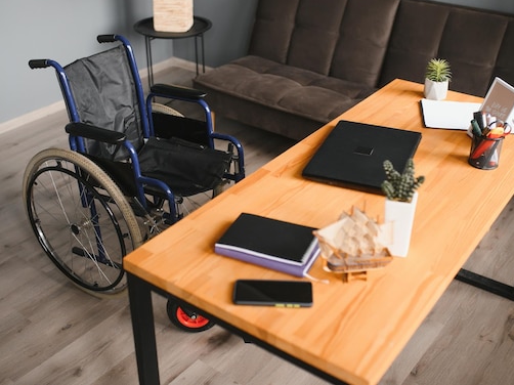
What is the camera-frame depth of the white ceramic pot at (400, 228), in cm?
147.9
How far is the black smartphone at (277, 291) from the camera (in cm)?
138.3
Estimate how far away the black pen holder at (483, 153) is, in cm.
191.9
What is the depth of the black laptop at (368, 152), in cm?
195.5
